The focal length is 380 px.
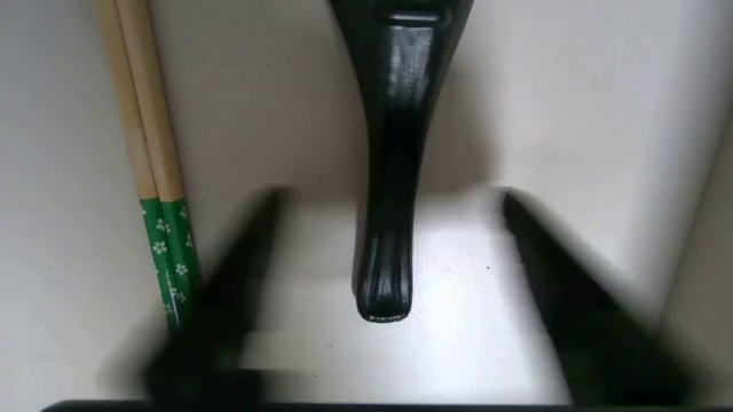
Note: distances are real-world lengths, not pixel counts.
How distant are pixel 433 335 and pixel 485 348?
0.029m

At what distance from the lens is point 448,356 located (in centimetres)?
19.3

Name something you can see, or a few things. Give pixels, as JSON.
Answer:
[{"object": "glossy black spoon", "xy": [394, 172]}]

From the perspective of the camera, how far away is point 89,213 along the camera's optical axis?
157mm

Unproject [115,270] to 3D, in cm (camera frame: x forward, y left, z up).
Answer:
(16.5, 11.2, -2.9)

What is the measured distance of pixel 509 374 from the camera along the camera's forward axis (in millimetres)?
198

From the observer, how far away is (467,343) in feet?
0.626

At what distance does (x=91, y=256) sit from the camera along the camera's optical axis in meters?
0.163

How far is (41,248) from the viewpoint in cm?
15.6

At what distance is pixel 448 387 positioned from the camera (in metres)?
0.200

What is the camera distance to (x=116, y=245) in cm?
16.1

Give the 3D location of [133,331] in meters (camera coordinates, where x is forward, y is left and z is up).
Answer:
(0.180, 0.113, -0.062)
